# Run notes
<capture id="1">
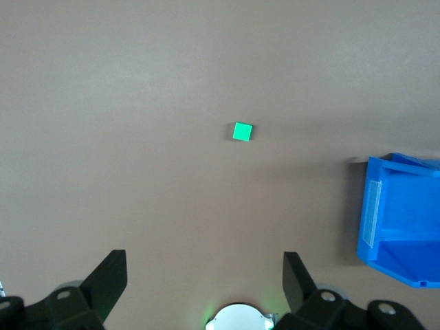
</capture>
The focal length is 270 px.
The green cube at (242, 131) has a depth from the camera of 57.6 centimetres.
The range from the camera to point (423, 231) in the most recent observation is 63.8 centimetres.
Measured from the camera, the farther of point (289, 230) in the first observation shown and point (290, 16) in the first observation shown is point (289, 230) in the first observation shown.
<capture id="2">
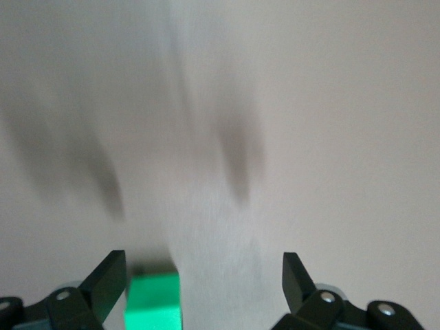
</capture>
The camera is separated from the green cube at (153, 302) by 17.4 centimetres.
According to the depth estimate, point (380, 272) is 22.9 centimetres from the camera.
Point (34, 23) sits 15.4 centimetres from the camera.
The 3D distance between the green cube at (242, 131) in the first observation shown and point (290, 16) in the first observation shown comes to 25.6 centimetres.
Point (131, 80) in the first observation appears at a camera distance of 59.0 centimetres.
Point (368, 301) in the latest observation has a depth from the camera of 23.4 centimetres.
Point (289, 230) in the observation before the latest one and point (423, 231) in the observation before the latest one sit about 32.0 centimetres from each other.
